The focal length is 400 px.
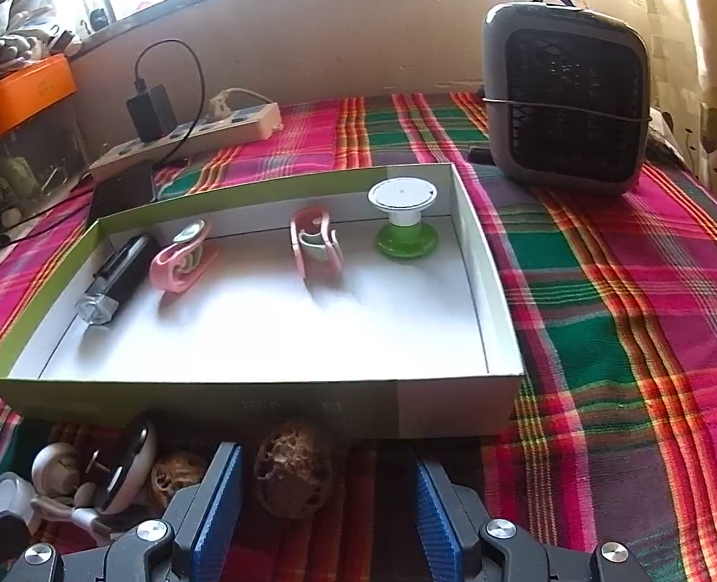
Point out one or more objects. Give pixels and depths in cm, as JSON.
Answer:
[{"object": "shallow green-sided box", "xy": [475, 398], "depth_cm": 11.3}, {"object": "green-and-white spool", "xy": [405, 219], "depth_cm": 19.6}, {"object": "plaid cloth", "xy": [649, 339], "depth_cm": 15.2}, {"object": "small grey fan heater", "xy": [565, 105], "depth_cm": 21.2}]

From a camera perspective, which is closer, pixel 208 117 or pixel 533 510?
pixel 533 510

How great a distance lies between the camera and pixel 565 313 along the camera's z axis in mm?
169

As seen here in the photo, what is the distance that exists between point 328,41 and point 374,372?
1.652 ft

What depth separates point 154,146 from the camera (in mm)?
412

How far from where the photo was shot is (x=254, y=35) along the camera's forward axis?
47.3 centimetres

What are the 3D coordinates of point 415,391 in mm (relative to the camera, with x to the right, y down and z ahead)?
(17, 29, 112)

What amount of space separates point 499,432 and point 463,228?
0.347 feet

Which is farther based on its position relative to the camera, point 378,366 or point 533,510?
point 378,366

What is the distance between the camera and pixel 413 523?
0.359 feet

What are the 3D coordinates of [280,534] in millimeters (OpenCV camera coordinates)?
(-24, 78, 110)

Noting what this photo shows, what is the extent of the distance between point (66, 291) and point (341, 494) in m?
0.211

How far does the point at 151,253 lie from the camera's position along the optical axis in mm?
232

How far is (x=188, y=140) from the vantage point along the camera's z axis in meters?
0.407

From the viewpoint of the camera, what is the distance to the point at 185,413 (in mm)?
127

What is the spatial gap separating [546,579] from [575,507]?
6.3 centimetres

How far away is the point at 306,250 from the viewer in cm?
20.7

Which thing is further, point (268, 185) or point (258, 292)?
point (268, 185)
